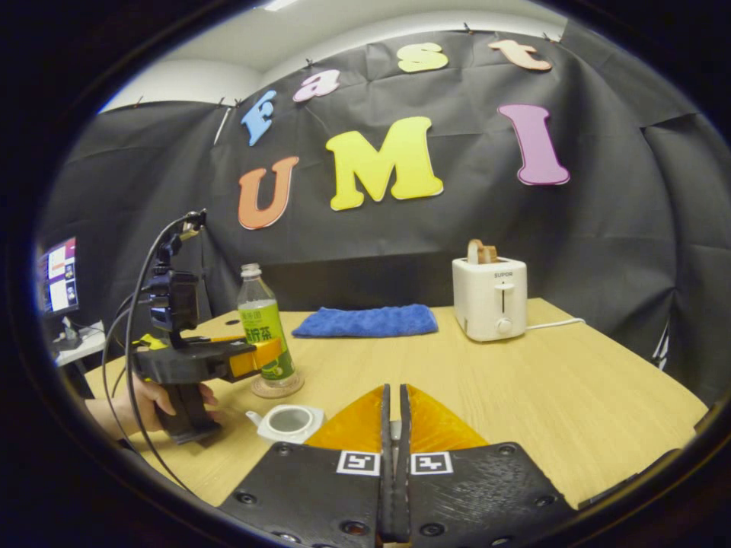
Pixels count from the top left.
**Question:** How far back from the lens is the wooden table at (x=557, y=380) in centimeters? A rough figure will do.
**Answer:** 22

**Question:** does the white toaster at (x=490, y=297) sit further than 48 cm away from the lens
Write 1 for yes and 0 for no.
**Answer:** 0

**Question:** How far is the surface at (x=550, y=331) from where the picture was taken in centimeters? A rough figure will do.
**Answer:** 37

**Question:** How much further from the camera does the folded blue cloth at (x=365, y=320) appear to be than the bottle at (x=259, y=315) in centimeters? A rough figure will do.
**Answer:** 28

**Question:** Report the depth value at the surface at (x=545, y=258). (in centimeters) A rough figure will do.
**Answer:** 51

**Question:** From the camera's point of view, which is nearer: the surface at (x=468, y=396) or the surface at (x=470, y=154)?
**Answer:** surface at (x=468, y=396)

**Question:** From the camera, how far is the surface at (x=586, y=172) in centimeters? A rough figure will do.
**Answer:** 38

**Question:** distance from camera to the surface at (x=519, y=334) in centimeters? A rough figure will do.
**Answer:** 38

